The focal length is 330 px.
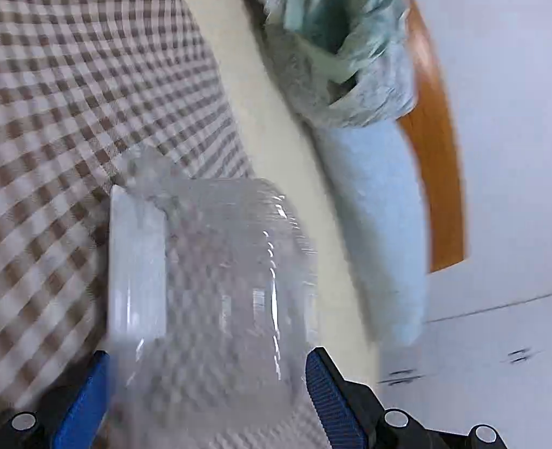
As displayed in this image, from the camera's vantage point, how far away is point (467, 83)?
1.334 m

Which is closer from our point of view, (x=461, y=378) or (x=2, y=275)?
(x=2, y=275)

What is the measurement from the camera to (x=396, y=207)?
3.003 ft

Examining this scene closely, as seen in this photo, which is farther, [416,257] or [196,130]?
[416,257]

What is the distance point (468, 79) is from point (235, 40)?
1.384m

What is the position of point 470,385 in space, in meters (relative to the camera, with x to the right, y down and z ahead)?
(1.116, 0.810, 1.444)

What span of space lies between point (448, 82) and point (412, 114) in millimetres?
298

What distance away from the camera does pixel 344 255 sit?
904 mm

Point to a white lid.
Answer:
[138,266]

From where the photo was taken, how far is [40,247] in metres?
0.095

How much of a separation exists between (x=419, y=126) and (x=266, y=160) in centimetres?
121.8

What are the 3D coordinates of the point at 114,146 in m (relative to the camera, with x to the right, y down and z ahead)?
(-0.079, -0.041, 0.150)

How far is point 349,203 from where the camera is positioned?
33.81 inches

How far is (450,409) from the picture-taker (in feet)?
4.497

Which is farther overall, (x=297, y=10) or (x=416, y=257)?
(x=416, y=257)

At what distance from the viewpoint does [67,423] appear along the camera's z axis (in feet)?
0.194

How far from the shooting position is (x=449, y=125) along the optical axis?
139.0cm

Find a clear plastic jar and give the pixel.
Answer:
(214, 299)
